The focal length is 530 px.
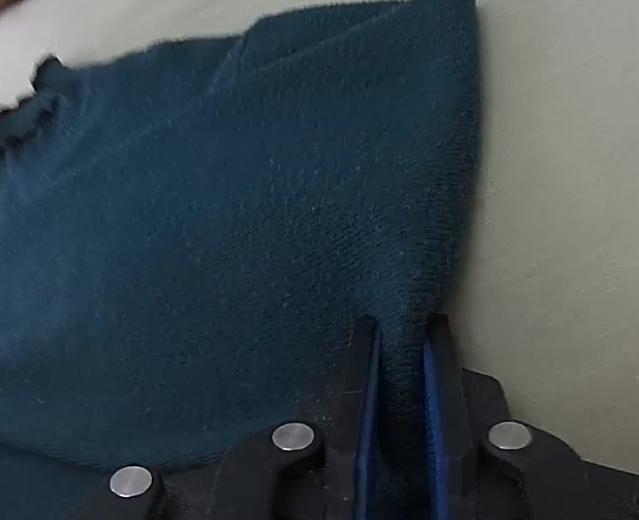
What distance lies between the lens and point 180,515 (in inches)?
2.75

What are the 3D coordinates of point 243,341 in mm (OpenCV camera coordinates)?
(-21, 23, 145)

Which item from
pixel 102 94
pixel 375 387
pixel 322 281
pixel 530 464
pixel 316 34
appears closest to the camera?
pixel 530 464

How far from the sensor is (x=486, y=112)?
0.14 metres

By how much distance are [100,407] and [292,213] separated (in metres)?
0.10

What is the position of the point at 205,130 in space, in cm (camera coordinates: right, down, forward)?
(-4.5, -4.8, 19.5)

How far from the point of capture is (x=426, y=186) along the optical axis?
13.2cm

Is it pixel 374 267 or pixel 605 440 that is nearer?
pixel 605 440

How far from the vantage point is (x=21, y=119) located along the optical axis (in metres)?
0.31

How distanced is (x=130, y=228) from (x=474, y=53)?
0.14 meters

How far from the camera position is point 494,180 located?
130 mm

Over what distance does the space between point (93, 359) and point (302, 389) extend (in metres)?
0.09

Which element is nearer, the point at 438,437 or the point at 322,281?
the point at 438,437

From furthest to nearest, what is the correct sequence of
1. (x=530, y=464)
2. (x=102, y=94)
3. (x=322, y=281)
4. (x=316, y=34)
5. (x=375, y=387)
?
(x=102, y=94) → (x=316, y=34) → (x=322, y=281) → (x=375, y=387) → (x=530, y=464)

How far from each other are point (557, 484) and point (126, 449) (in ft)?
0.44

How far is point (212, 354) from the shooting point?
0.15 metres

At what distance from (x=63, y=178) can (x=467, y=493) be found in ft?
0.80

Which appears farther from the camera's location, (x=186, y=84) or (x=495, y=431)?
(x=186, y=84)

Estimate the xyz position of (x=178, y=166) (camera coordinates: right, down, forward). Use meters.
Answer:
(-0.054, -0.034, 0.193)

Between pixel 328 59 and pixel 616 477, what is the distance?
0.16 metres

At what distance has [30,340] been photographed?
20.1 cm

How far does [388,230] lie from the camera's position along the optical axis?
0.13 m

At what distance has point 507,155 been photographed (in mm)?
130
